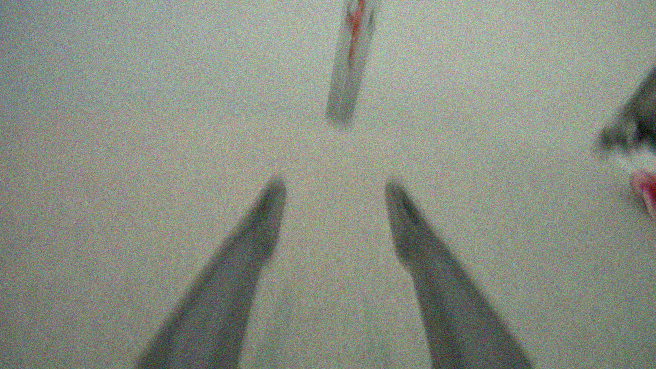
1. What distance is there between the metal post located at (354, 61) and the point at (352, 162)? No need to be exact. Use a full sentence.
The segment joining the metal post located at (354, 61) and the point at (352, 162) has a length of 42 cm.
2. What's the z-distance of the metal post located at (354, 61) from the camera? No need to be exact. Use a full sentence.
The distance between the lens and the metal post located at (354, 61) is 60 cm.
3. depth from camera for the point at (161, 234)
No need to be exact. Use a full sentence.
The z-distance from the camera to the point at (161, 234) is 16 cm.
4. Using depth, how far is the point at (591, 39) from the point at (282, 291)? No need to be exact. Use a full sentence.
The estimated distance from the point at (282, 291) to the point at (591, 39) is 101 cm.
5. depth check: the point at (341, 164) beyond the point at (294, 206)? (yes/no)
yes
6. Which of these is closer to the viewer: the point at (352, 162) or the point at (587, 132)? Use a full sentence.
Weighing the point at (352, 162) against the point at (587, 132) for camera distance, the nearer is the point at (352, 162).
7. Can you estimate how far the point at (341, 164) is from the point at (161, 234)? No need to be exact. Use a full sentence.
The segment joining the point at (161, 234) and the point at (341, 164) has a length of 17 cm.
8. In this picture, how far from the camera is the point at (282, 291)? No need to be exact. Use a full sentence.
Judging by eye, the point at (282, 291) is 14 cm from the camera.
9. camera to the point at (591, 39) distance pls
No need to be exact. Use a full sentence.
The camera sees the point at (591, 39) at a depth of 64 cm.
